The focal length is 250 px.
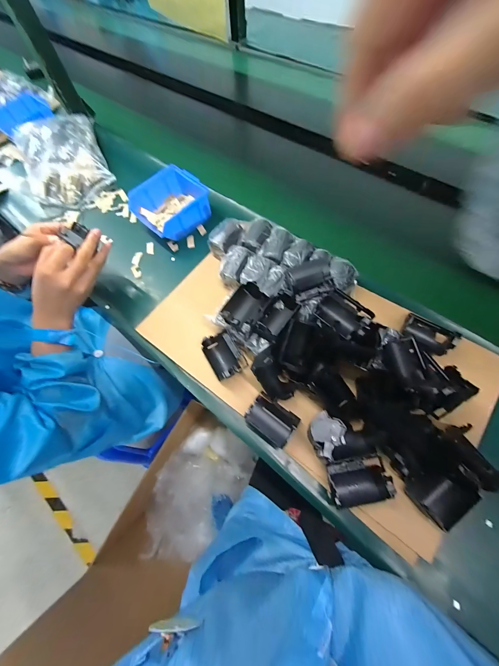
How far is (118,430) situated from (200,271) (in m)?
0.462

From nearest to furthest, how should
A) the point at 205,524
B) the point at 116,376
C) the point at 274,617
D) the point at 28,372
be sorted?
the point at 274,617, the point at 28,372, the point at 116,376, the point at 205,524

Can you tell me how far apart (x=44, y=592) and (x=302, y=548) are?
4.500 feet

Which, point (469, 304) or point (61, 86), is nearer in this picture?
point (469, 304)

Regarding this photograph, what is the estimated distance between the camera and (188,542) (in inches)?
31.85

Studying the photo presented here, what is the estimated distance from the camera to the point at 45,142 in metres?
0.572

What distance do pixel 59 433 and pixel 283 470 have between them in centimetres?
37.8

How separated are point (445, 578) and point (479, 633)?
54 mm

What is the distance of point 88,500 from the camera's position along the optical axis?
98.2cm

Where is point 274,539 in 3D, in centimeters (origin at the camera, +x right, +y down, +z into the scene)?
(3.7, 30.9, 36.9)

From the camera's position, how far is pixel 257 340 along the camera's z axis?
37.5 centimetres

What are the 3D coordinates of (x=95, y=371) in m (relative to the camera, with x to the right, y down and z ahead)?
(-0.329, 0.081, 0.525)

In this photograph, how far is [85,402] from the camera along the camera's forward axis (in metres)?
0.448

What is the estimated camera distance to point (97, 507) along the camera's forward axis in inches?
38.10

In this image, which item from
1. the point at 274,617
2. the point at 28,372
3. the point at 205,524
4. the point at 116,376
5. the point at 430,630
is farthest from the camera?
the point at 205,524

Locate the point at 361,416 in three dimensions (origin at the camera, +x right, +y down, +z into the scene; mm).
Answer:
(160, 120, 351)

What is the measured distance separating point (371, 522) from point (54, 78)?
1090 millimetres

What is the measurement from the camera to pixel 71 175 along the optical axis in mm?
588

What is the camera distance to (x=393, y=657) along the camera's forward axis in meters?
0.164

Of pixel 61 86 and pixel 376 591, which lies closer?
pixel 376 591

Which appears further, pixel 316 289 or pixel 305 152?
pixel 305 152

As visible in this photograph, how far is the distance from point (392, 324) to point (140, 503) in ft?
2.919

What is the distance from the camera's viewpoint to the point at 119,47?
1582 millimetres
